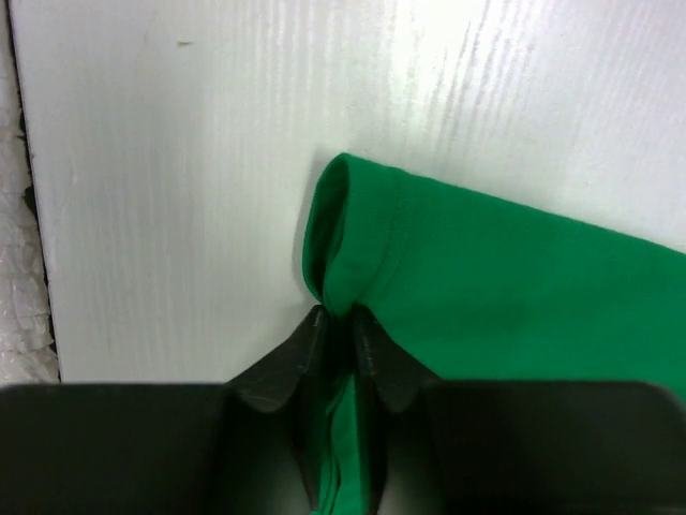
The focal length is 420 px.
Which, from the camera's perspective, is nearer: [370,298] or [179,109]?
[179,109]

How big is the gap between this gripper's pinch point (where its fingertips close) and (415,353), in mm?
32

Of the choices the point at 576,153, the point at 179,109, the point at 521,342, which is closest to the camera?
the point at 179,109

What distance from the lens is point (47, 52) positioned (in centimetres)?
10.9

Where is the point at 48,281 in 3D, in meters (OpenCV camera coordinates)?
(-0.094, 0.008, 0.135)

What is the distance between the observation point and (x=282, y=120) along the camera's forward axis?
124mm

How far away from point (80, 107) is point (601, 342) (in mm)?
197

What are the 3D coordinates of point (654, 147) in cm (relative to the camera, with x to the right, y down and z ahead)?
(10.7, -3.7, 14.1)

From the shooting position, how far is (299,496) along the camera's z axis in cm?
7.4

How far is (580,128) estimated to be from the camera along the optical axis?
13.6 centimetres

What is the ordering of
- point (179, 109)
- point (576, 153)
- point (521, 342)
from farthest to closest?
point (521, 342) > point (576, 153) > point (179, 109)

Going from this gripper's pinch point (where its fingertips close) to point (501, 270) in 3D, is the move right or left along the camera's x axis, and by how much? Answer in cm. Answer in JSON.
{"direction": "right", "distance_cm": 5.6}

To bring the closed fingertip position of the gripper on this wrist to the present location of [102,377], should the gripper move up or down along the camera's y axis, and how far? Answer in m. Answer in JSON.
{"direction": "down", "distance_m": 0.023}

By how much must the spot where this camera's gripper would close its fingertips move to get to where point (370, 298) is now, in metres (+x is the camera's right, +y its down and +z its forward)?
(0.010, -0.006, -0.007)

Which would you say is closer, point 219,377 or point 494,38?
point 494,38

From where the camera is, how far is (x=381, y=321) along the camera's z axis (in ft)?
0.482

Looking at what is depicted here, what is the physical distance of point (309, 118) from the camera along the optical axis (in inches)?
4.90

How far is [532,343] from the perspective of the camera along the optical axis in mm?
161

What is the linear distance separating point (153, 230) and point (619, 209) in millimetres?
160

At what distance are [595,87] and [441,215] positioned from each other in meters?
0.062

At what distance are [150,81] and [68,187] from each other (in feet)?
0.133

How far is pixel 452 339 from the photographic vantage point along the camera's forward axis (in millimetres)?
155

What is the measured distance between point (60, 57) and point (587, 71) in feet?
0.496

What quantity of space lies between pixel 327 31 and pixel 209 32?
0.032m

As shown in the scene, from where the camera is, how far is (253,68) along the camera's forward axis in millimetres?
117

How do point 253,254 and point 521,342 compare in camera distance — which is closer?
point 253,254

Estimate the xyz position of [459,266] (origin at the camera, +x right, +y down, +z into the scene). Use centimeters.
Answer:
(4.0, 0.4, 14.2)
